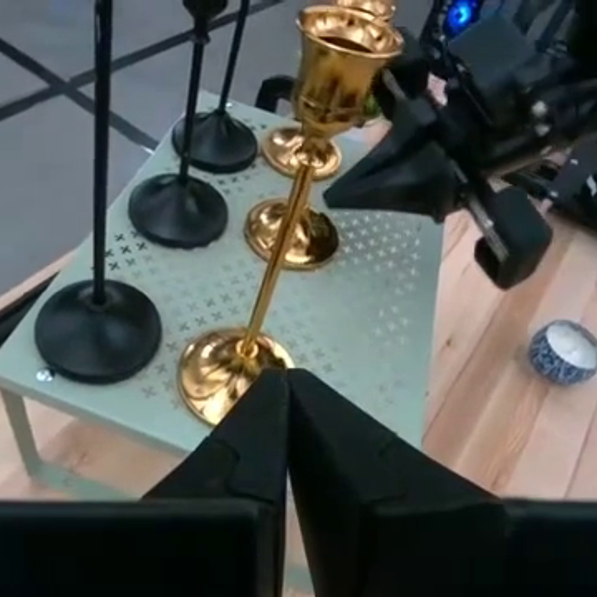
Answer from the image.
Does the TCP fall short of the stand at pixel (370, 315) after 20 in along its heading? No
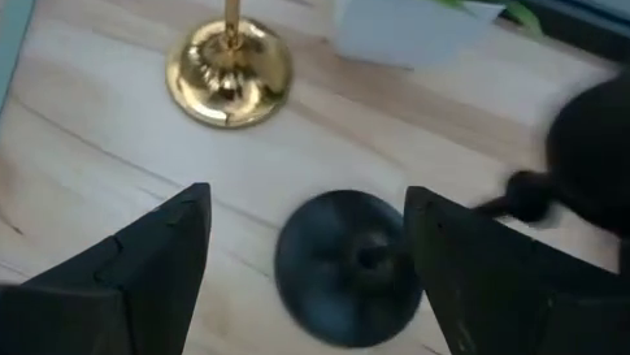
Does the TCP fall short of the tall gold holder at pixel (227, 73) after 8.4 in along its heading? No
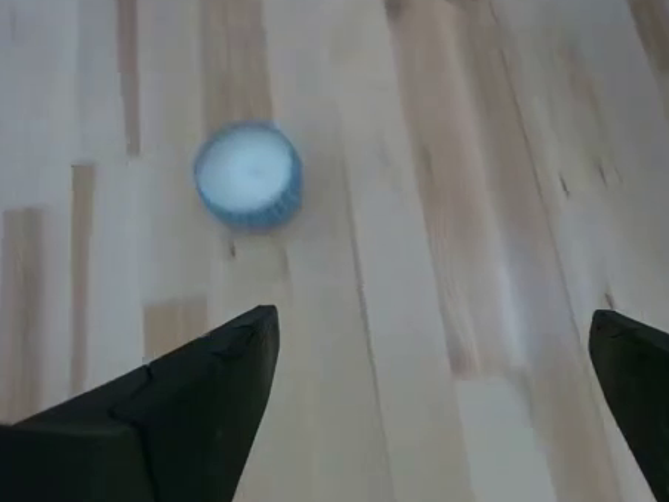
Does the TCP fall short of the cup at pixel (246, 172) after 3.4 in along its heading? Yes
